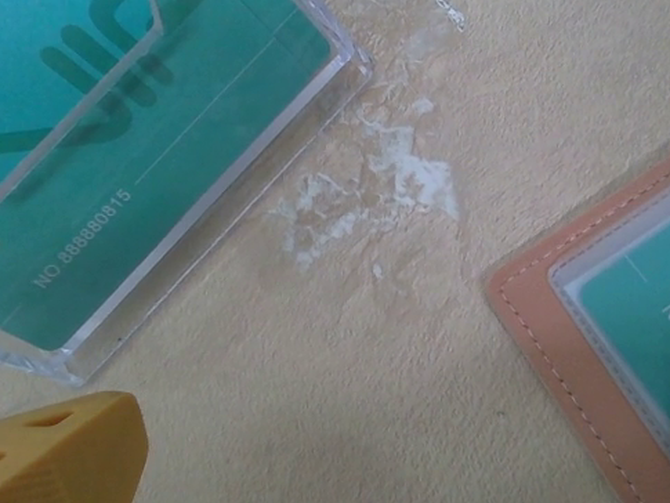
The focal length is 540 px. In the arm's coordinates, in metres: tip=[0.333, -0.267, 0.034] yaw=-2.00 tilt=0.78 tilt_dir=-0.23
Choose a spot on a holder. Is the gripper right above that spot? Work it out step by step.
Holder: pixel (587, 354)
Spot straight below the gripper: (421, 404)
Error right in the picture ≈ 0.033 m
Error up in the picture ≈ 0.010 m
Picture right, in the arm's axes = (cos(yaw), sin(yaw)) = (cos(-2.00), sin(-2.00)) = (-0.416, -0.909)
Picture up, in the arm's axes = (-sin(yaw), cos(yaw)) = (0.909, -0.416)
Move = error right * picture right + error up * picture up = 0.033 * (-0.416, -0.909) + 0.010 * (0.909, -0.416) = (-0.005, -0.034) m
Target = tip + move = (0.333, -0.267) + (-0.005, -0.034) = (0.328, -0.301) m
Distance to move = sqrt((-0.005)^2 + (-0.034)^2) = 0.034 m
Lined up (within 0.02 m)? 0.034 >= 0.02, so no
